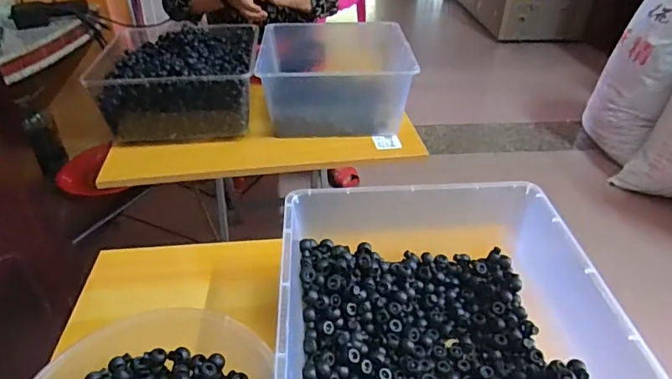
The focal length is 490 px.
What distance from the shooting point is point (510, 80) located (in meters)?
2.27

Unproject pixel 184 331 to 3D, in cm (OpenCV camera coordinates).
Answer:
(-17.6, 16.5, 56.6)

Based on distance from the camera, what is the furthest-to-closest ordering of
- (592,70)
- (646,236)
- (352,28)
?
1. (592,70)
2. (646,236)
3. (352,28)

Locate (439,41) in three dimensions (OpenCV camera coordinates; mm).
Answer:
(586, -838, 2754)

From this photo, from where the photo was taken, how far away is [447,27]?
8.936 ft

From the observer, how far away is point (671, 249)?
4.066ft

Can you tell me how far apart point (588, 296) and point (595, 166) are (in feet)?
4.24

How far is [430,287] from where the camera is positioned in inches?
23.37

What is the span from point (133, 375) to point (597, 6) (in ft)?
7.80

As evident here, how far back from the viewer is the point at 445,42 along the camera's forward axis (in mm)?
2714

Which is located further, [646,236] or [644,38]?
[644,38]

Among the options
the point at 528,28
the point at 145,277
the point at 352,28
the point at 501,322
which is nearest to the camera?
the point at 501,322

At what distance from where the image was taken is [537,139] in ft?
5.63

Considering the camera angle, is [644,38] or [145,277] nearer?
[145,277]

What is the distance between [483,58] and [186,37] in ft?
5.97

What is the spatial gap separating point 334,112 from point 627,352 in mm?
637

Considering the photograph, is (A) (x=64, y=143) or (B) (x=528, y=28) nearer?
(A) (x=64, y=143)

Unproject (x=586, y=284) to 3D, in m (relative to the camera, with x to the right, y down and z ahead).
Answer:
(0.240, 0.091, 0.464)

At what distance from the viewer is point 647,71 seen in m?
1.41

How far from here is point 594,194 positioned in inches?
57.68

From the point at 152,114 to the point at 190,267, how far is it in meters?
0.33

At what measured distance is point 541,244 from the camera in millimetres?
546

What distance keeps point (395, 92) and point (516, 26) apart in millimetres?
1732
